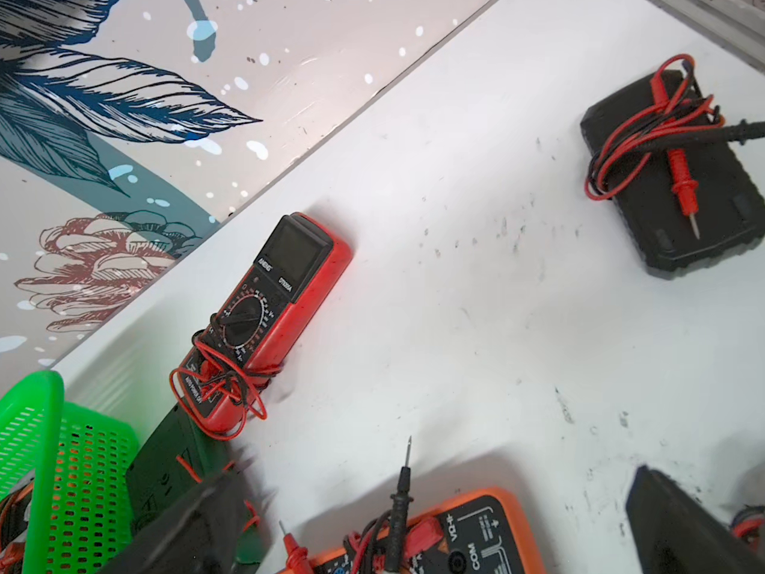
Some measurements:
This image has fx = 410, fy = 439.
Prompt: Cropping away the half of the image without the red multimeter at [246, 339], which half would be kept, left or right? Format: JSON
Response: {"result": "left"}

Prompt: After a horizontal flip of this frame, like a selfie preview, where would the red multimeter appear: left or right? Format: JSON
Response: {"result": "right"}

